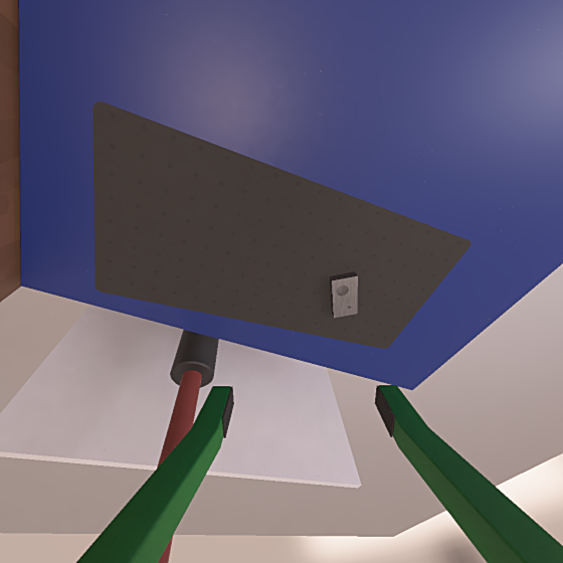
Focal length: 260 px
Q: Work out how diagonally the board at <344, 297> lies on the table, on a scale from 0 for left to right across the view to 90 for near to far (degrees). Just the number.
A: 81
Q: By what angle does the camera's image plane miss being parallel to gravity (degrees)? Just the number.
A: 56
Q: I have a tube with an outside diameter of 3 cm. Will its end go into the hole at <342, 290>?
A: Nope.
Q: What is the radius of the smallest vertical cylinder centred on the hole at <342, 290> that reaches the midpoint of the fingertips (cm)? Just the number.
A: 20
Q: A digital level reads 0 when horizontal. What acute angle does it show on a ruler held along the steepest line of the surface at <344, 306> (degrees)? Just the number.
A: 1
